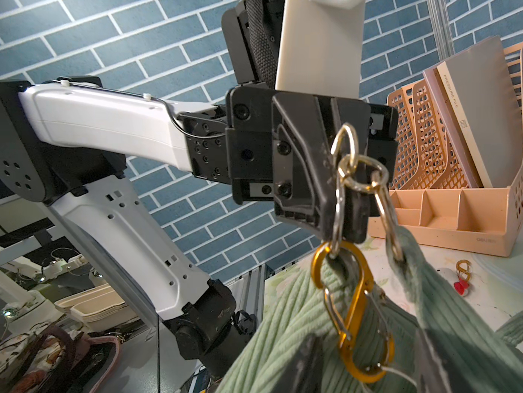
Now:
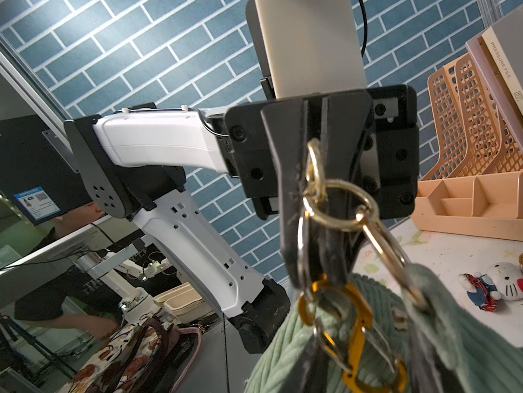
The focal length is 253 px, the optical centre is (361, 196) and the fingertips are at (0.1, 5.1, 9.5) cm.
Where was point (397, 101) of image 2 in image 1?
[383, 118]
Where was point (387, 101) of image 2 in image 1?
[375, 116]
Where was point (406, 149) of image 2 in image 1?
[385, 157]
